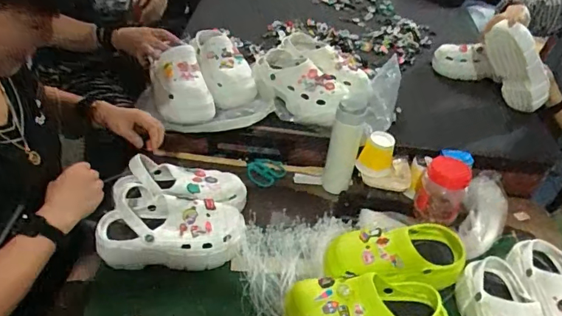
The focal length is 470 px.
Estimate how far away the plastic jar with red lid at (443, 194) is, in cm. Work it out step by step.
Endpoints: (453, 158), (429, 222)
Real span ~ 14.4 cm
Span in the image = sqrt((453 - 429)**2 + (222 - 158)**2) = 68 px
Distance = focal length * real span / span in the image = 470 * 14.4 / 68 = 99.5 cm
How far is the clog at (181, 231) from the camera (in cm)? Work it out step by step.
Endpoints: (100, 219), (235, 252)
Real span ~ 25.3 cm
Span in the image = sqrt((235 - 100)**2 + (252 - 219)**2) = 139 px
Distance = focal length * real span / span in the image = 470 * 25.3 / 139 = 85.5 cm
